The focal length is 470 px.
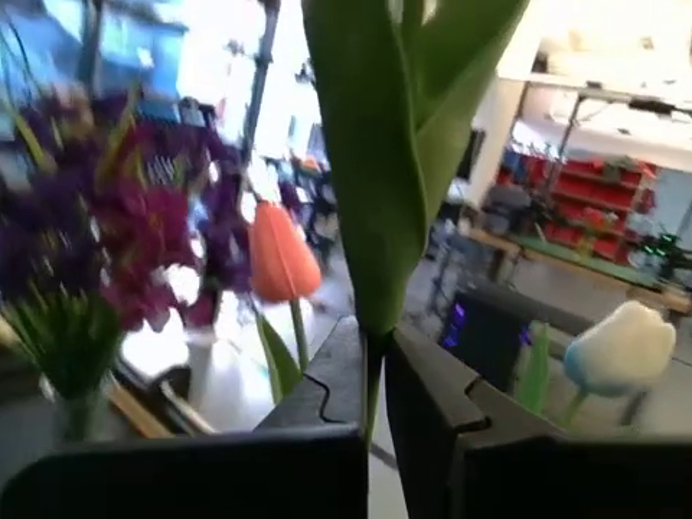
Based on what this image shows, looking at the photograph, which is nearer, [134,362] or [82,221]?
[82,221]

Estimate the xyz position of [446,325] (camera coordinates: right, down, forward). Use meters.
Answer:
(0.680, 0.445, 3.174)

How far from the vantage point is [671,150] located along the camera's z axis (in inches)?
147.98

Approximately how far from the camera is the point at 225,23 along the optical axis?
134.27 inches

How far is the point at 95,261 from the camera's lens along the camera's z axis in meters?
0.275

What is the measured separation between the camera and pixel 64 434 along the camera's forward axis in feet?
1.193

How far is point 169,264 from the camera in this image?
27.9 centimetres

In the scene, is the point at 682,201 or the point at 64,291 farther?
the point at 682,201

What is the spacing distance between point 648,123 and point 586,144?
1.558 ft

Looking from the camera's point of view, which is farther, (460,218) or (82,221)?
(460,218)

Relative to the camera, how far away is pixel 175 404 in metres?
0.568

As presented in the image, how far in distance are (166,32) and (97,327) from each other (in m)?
3.258

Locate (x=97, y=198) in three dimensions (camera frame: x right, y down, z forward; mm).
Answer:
(-147, -36, 276)

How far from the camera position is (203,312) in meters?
0.312

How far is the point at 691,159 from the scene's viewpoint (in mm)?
3712

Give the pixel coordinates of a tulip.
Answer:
(372, 159)

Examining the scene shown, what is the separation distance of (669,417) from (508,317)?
1.383 meters

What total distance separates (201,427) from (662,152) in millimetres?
4377
